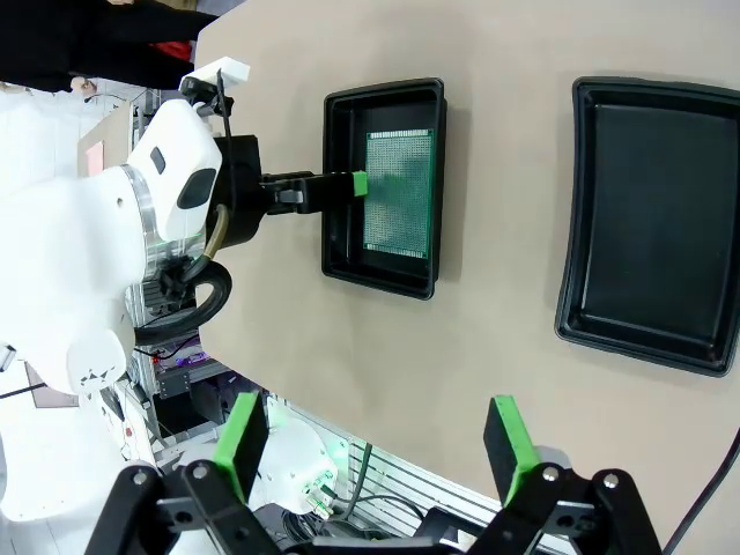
Pick the farther one: the spot at pixel column 542, row 303 or the spot at pixel column 509, row 515.
spot at pixel column 542, row 303

Based on this photo, what's the distance between the spot at pixel column 416, row 378 and the spot at pixel column 105, row 399? I need it in m. Leave out the unit.
2.19

Report the depth value at the spot at pixel column 416, row 378. I need it in m. Leave out the unit.
0.41

Between the spot at pixel column 63, row 423 and the spot at pixel column 147, row 377, how far is it? I need it in m. Leave out the unit.
1.40

How distant is the spot at pixel column 509, row 515 from the spot at pixel column 220, row 400? I need it in m. Leave out the unit.
2.39

Depth to the spot at pixel column 147, row 377, please. I need it in m. Leave out the unit.
1.53

